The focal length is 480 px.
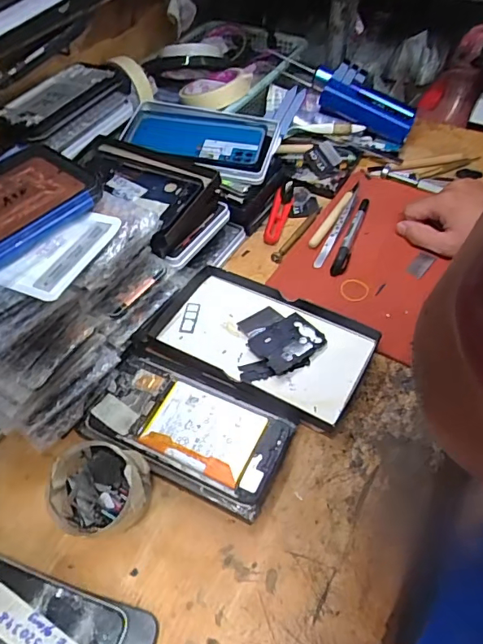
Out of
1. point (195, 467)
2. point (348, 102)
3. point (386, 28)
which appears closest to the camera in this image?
point (195, 467)

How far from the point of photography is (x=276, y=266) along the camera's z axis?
541 millimetres

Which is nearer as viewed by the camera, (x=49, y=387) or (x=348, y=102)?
(x=49, y=387)

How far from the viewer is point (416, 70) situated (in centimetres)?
88.9

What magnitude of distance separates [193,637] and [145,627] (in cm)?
3.4

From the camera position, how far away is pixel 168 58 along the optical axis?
62.8 centimetres

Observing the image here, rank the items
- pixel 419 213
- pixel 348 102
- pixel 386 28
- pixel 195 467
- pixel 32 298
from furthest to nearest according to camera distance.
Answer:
1. pixel 386 28
2. pixel 348 102
3. pixel 419 213
4. pixel 195 467
5. pixel 32 298

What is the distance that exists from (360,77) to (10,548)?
660mm

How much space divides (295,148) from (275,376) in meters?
0.348

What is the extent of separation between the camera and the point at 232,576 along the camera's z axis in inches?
14.00

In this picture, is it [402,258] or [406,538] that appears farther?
[402,258]

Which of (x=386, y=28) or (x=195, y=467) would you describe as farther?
(x=386, y=28)

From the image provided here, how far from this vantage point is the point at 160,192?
0.506 meters

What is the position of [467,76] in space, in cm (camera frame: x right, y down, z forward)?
(35.5, -38.5, 75.0)

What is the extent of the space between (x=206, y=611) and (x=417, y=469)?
195mm

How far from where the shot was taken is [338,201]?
1.899ft

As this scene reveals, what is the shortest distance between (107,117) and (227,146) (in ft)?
0.497

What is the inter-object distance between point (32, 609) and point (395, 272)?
1.436 feet

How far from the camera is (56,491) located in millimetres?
362

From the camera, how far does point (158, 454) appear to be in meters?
0.394

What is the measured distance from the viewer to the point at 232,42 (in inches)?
28.53

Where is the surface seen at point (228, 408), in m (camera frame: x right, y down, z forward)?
(-0.011, 0.074, 0.410)

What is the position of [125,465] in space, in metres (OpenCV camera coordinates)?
(-0.085, 0.105, 0.350)
